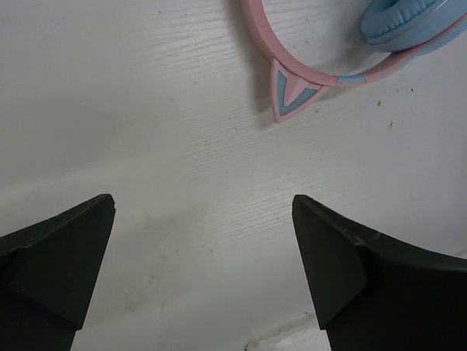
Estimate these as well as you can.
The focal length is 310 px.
Q1. Coming at the headphones at pixel <418, 14> from the side opposite the gripper: is that from the right or left in the image?
A) right B) left
A1. A

Q2. Poking the pink headband at pixel <297, 85> so it drifts away from the headphones at pixel <418, 14>: left or right side, as the camera sees it?
A) left B) right
A2. B

Q3. Which of the headphones at pixel <418, 14> or the pink headband at pixel <297, 85> has the larger y coordinate if y increases downward in the image?
A) the pink headband B) the headphones
A3. A

Q4. If the photo were rotated 90 degrees clockwise, which would be further left: the pink headband at pixel <297, 85> or the headphones at pixel <418, 14>?
A) the pink headband B) the headphones
A4. A

